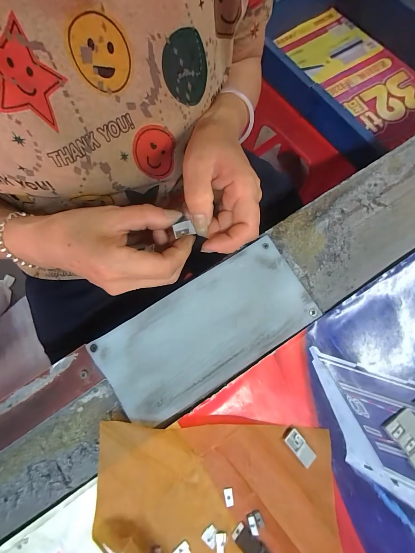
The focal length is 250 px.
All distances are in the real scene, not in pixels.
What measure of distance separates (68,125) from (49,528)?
0.32 metres

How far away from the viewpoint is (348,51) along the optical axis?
22.27 inches

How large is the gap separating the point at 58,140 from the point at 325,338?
0.936 feet

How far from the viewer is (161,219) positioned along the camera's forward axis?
0.699 feet

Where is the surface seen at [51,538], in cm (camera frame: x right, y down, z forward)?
(-12.5, 21.0, 20.3)

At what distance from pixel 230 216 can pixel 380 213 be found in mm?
181

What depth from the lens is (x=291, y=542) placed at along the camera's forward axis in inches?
7.78

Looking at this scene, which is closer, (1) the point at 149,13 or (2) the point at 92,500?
(1) the point at 149,13

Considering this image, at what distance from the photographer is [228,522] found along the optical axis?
20.8 cm

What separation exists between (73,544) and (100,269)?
0.730 feet

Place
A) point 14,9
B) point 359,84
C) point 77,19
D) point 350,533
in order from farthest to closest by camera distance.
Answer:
point 359,84
point 350,533
point 77,19
point 14,9

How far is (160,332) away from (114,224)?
0.342 ft

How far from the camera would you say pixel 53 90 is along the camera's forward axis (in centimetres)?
18.5

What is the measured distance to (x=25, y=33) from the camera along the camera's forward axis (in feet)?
0.53

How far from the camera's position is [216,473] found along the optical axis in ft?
0.70

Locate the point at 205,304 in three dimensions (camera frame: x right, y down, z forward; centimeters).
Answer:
(-0.1, 2.7, 24.3)

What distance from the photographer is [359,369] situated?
0.24m

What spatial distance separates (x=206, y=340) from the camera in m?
0.23

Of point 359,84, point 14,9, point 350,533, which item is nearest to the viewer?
point 14,9

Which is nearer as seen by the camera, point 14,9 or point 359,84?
point 14,9

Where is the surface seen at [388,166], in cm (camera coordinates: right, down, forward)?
(20.6, -12.6, 29.1)

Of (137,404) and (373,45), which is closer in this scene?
(137,404)

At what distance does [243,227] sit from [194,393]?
0.494 feet
